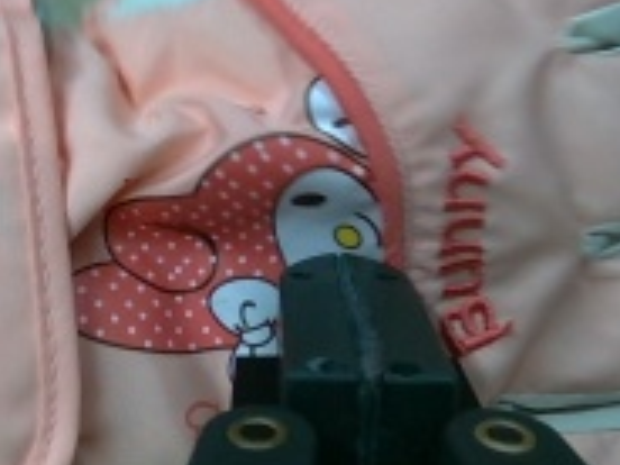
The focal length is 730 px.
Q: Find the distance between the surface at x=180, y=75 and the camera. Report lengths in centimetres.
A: around 10 centimetres
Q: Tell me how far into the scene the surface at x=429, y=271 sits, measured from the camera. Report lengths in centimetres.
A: around 10 centimetres
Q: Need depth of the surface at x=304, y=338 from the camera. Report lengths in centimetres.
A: around 8 centimetres
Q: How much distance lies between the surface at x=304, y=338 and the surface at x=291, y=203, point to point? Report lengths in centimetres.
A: around 2 centimetres
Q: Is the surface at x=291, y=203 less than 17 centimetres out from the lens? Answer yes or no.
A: yes
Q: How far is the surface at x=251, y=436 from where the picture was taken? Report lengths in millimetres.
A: around 69 millimetres
